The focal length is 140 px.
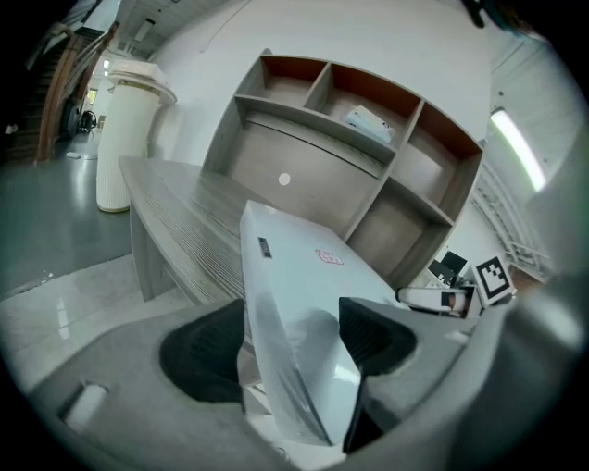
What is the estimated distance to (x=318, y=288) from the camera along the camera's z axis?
0.14 metres

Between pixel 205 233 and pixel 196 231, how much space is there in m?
0.01

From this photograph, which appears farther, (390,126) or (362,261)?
(390,126)

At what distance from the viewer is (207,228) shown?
21.9 cm

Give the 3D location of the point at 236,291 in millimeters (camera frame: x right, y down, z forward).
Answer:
(-67, 65, 151)

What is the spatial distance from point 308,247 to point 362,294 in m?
0.10

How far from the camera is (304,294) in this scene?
119mm

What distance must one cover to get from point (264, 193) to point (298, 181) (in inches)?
6.14

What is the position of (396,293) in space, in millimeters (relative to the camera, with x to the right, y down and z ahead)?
(142, 82, 162)

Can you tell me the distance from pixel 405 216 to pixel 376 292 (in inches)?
16.47

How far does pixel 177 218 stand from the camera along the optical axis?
19.3 centimetres

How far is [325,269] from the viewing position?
0.567ft

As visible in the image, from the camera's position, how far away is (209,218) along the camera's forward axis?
0.24m

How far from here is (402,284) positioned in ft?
1.21

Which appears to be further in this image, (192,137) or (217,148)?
(192,137)

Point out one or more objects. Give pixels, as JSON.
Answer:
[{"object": "white cylindrical bin", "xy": [128, 139]}]

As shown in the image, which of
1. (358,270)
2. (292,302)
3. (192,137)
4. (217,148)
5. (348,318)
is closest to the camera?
(348,318)

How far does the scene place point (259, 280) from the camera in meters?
0.13
